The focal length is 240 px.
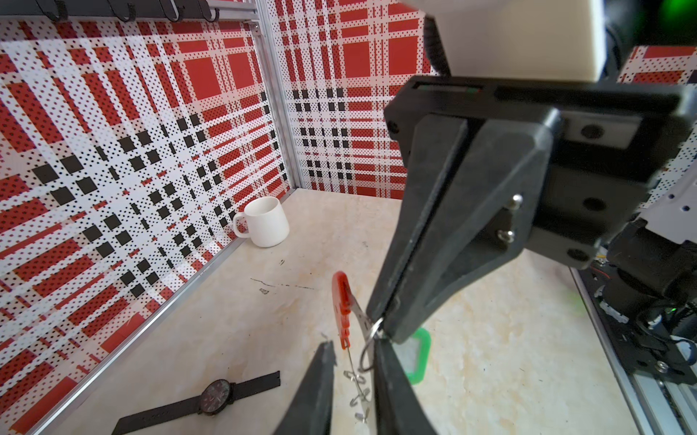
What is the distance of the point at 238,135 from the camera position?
64.7cm

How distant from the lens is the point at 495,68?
0.096 m

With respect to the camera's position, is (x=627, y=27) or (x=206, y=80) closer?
(x=627, y=27)

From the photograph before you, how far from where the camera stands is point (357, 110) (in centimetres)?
68.6

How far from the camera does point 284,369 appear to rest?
0.369m

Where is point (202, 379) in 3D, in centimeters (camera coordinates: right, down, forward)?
(-22.7, 23.2, 36.8)

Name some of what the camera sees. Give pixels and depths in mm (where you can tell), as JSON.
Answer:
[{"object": "key ring", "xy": [342, 301]}, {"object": "watch", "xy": [215, 396], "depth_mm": 341}, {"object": "tag", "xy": [412, 357]}]

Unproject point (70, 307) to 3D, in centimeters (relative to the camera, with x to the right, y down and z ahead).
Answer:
(-45.0, 13.8, 39.0)

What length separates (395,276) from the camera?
88 millimetres

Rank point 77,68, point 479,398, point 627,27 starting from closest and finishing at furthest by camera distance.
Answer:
point 627,27 → point 479,398 → point 77,68

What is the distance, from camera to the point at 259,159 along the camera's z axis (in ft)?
2.392

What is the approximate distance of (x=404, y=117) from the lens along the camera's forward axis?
0.375 ft

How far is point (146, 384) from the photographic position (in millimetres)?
370

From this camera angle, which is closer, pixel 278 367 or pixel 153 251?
pixel 278 367

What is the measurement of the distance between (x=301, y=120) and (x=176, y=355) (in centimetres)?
62.5

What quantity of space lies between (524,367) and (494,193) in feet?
1.267

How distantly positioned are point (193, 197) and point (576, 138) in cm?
64.8

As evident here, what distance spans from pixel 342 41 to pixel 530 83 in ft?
2.070
